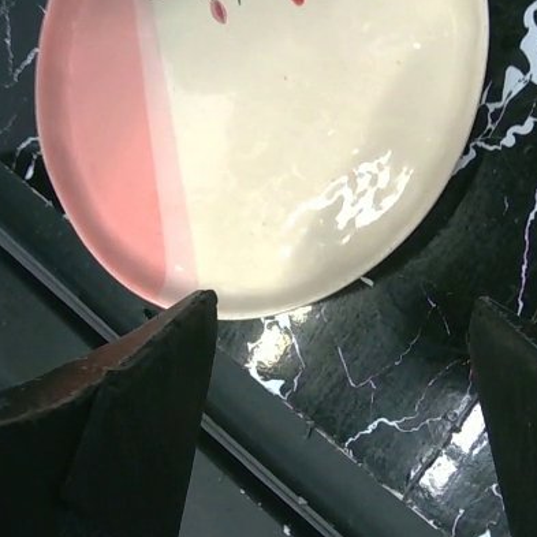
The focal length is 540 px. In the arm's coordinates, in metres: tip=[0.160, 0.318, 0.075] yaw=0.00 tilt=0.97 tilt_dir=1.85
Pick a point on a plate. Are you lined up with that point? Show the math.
Plate: pixel (258, 101)
Where the gripper would land if lowered straight down: (400, 297)
Offset right in the image: about -0.057 m
Offset up in the image: about 0.080 m
Image right, in the arm's axes = (cos(yaw), sin(yaw)) = (cos(0.00), sin(0.00)) = (1.000, 0.000)
Image up, in the arm's axes = (-sin(yaw), cos(yaw)) = (0.000, 1.000)
Move = offset right * image right + offset up * image up = -0.057 * (1.000, 0.000) + 0.080 * (0.000, 1.000) = (-0.057, 0.080) m
Goal = tip + move = (0.160, 0.318) + (-0.057, 0.080) = (0.103, 0.398) m
Distance to move = sqrt((-0.057)^2 + 0.080^2) = 0.098 m
Lined up (within 0.02 m)? 0.098 >= 0.02, so no
